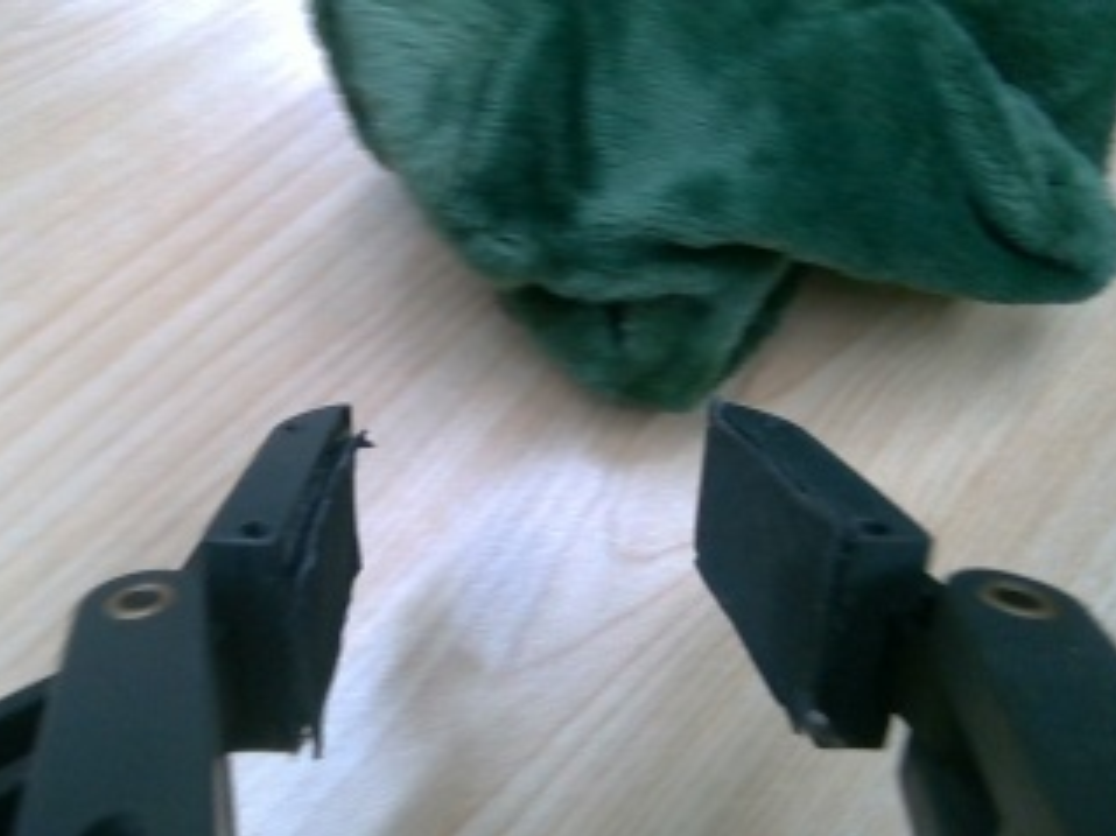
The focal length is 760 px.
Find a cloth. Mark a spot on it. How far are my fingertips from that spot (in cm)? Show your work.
Where the fingertips would meet: at (516, 470), depth ≈ 11.4 cm
Cloth: at (655, 148), depth ≈ 13.3 cm
Ahead = object depth − fingertip depth = 13.3 − 11.4 = 1.9 cm
Right of the fingertips ≈ 2.6 cm
Down from the fingertips ≈ -5.5 cm
Distance = √(ahead² + right² + down²) = √(1.9² + 2.6² + (-5.5)²) = 6.4 cm
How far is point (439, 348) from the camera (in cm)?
16.6
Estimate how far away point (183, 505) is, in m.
0.154
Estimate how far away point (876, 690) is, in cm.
7.4
